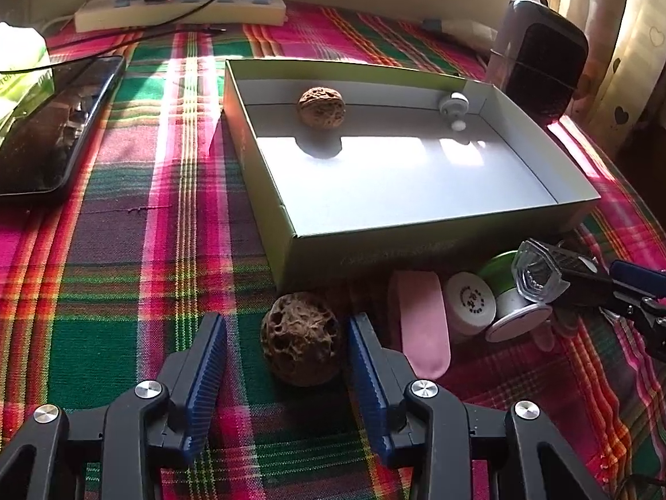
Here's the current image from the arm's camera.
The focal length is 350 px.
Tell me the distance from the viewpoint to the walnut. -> Relative to the camera, the walnut sits at a depth of 10.7 cm.
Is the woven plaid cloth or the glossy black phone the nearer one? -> In the depth comparison of the woven plaid cloth and the glossy black phone, the closer one is the woven plaid cloth.
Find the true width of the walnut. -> The real-world width of the walnut is close to 2.7 cm.
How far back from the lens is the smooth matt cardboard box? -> The camera is separated from the smooth matt cardboard box by 13.6 cm.
